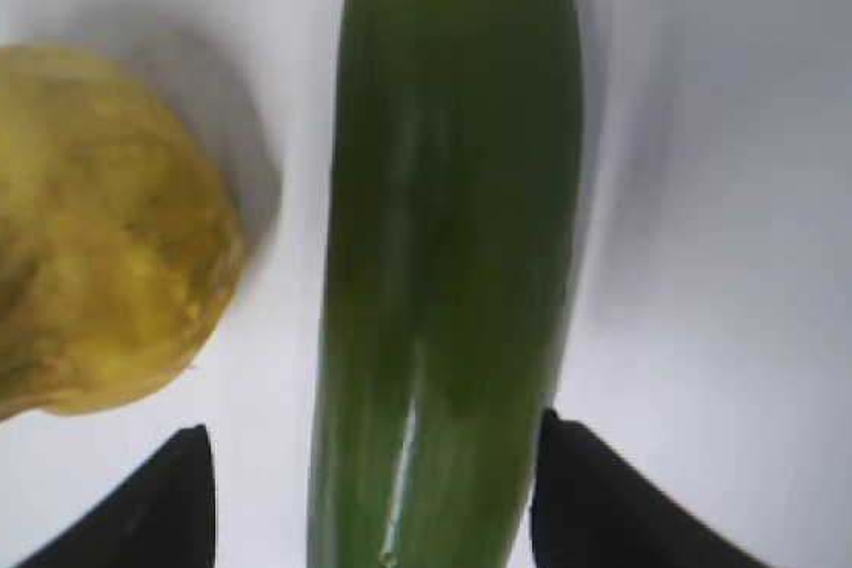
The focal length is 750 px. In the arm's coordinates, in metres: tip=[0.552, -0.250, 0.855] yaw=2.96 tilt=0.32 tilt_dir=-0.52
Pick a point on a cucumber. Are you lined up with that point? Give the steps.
Cucumber: at (455, 173)
Going straight down, the gripper lands at: (406, 417)
Gap right in the picture ≈ 0.008 m
Gap up in the picture ≈ 0.045 m
Picture right, in the arm's axes = (cos(yaw), sin(yaw)) = (cos(2.96), sin(2.96)) = (-0.984, 0.181)
Picture up, in the arm's axes = (-sin(yaw), cos(yaw)) = (-0.181, -0.984)
Move = gap right · picture right + gap up · picture up = 0.008 · (-0.984, 0.181) + 0.045 · (-0.181, -0.984) = (-0.016, -0.043) m
New position = tip + move = (0.552, -0.250) + (-0.016, -0.043) = (0.536, -0.293) m
Length of the move = √((-0.016)² + (-0.043)²) = 0.046 m
Lined up (within 0.02 m)? 0.046 ≥ 0.02, so no
